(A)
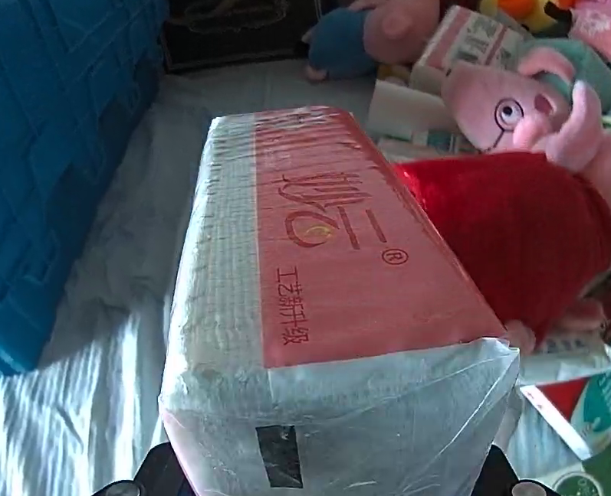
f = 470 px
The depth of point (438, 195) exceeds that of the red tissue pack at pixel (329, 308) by 13 centimetres.
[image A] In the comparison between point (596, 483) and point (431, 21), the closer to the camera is point (596, 483).
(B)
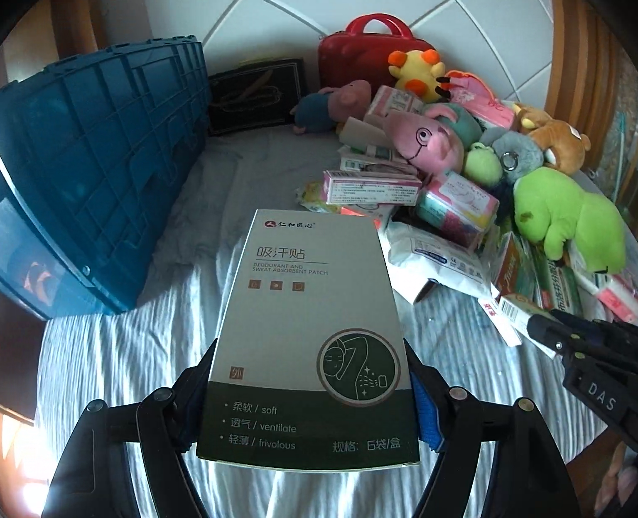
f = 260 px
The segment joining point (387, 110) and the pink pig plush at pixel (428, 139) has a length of 11 centimetres.
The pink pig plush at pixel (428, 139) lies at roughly 28 centimetres from the camera.
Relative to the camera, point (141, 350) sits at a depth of 24 centimetres.
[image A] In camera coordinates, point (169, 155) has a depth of 55 centimetres.
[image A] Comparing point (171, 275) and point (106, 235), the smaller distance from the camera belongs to point (171, 275).
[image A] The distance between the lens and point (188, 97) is 65 centimetres.
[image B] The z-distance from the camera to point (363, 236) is 15 centimetres.
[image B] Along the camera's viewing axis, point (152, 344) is 24 centimetres out.
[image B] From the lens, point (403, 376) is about 9 centimetres away.
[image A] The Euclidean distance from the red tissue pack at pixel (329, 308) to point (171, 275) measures 36 centimetres.
